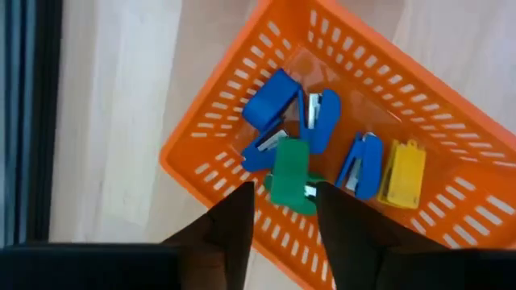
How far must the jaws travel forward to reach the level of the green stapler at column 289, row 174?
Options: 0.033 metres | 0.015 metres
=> 0.033 metres
